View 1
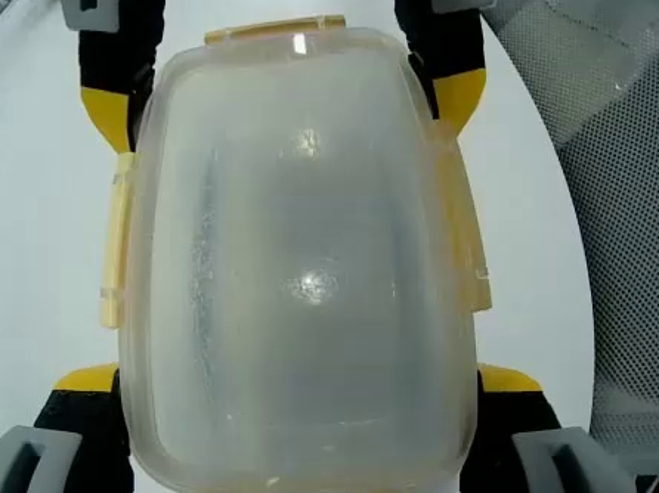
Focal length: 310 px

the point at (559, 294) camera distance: 0.149 metres.
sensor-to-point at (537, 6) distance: 0.173 metres.
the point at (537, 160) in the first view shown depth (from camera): 0.170 metres.
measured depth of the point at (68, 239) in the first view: 0.160 metres.
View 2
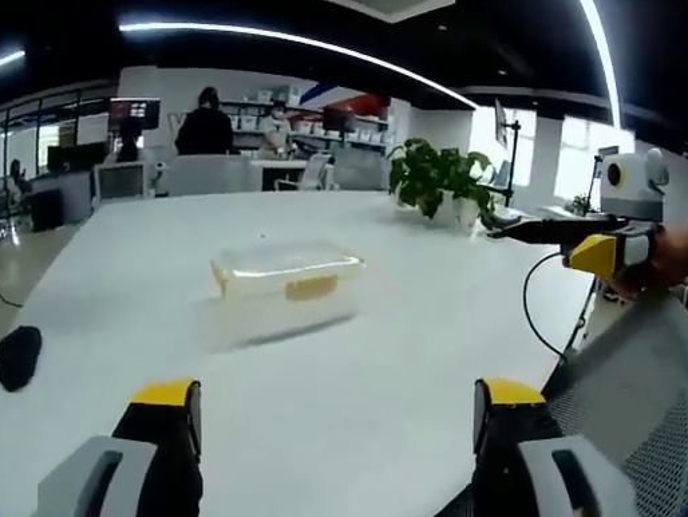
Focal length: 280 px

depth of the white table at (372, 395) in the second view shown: 0.245 metres.
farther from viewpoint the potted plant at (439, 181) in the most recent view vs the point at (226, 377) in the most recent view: The potted plant at (439, 181) in the most recent view.
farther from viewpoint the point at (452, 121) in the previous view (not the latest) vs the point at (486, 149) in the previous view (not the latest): The point at (486, 149) in the previous view (not the latest).
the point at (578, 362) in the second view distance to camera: 0.259 metres.
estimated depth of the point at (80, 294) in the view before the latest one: 0.152 metres.
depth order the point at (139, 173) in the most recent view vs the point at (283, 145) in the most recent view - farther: The point at (283, 145) in the most recent view.
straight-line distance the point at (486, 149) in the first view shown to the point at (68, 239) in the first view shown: 0.284 metres.
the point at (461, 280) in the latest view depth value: 0.513 metres.
